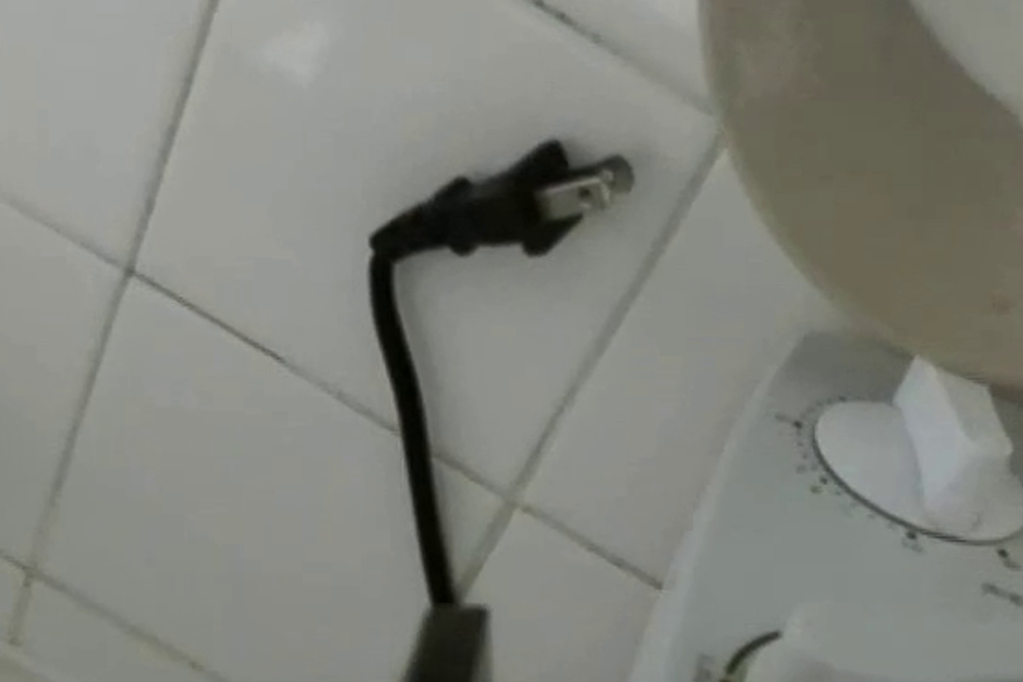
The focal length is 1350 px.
The white knob located at (920, 450) width?
2.5 centimeters

